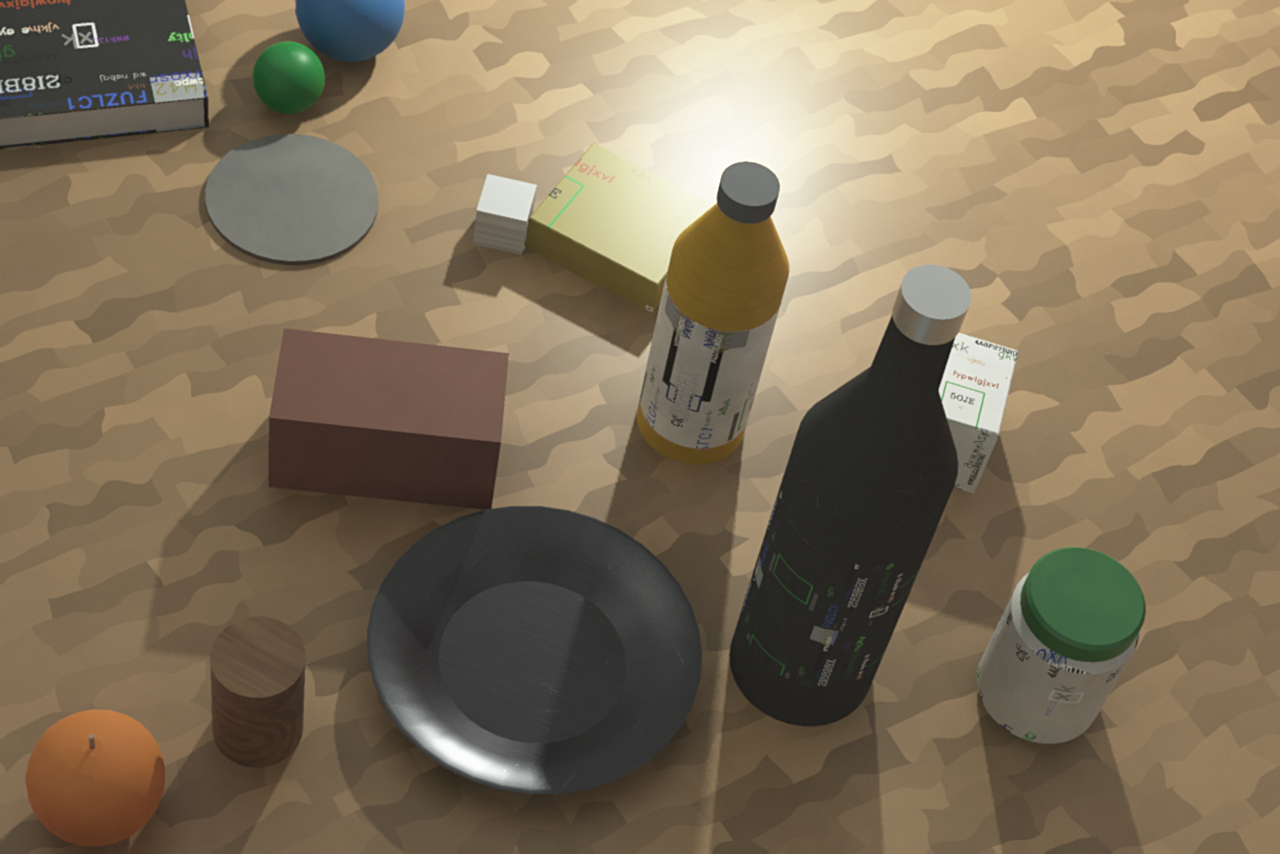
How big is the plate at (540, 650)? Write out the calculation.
Actual size ≈ 16.9 cm
Opposite edges: (367, 650), (701, 650)
Apparent size = 701 − 367 = 334 px
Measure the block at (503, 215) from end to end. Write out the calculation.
Actual size ≈ 4.1 cm
Opposite edges: (496, 248), (511, 179)
Apparent size = √((511 − 496)² + (248 − 179)²) = 71 px
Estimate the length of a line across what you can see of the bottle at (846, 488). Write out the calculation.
Actual size ≈ 7.4 cm
Opposite edges: (786, 468), (939, 519)
Apparent size = √((939 − 786)² + (519 − 468)²) = 161 px
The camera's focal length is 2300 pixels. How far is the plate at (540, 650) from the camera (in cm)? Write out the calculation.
Distance from the camera = focal length × actual size / apparent size = 2300 × 16.9 / 334 = 116.4 cm
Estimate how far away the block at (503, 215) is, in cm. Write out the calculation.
Distance from the camera = focal length × actual size / apparent size = 2300 × 4.1 / 71 = 132.8 cm
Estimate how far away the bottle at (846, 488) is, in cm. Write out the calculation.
Distance from the camera = focal length × actual size / apparent size = 2300 × 7.4 / 161 = 105.7 cm
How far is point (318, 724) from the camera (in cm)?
114.0
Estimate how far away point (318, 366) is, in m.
1.20
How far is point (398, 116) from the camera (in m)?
1.40
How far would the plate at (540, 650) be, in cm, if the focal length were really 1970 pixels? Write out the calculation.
Distance from the camera = focal length × actual size / apparent size = 1970 × 16.9 / 334 = 99.7 cm
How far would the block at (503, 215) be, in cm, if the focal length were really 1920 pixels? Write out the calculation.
Distance from the camera = focal length × actual size / apparent size = 1920 × 4.1 / 71 = 110.9 cm
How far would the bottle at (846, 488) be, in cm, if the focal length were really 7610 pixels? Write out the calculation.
Distance from the camera = focal length × actual size / apparent size = 7610 × 7.4 / 161 = 349.8 cm
